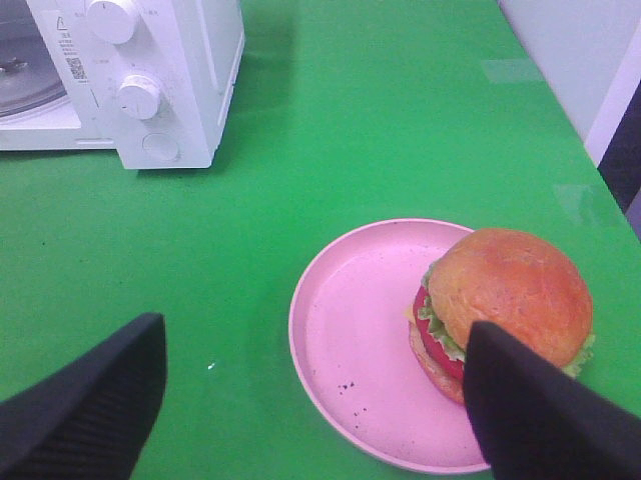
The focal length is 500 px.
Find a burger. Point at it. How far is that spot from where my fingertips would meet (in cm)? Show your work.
Where the fingertips would meet: at (322, 351), depth ≈ 12.0 cm
Burger: at (505, 289), depth ≈ 31.5 cm
Ahead = object depth − fingertip depth = 31.5 − 12.0 = 19.5 cm
Right of the fingertips ≈ 11.5 cm
Down from the fingertips ≈ 1.2 cm
Total distance = √(ahead² + right² + down²) = √(19.5² + 11.5² + 1.2²) = 22.7 cm
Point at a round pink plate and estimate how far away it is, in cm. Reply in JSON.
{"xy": [361, 319], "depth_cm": 40.8}
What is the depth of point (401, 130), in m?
0.579
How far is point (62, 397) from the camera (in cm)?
7.9
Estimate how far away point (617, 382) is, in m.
0.370
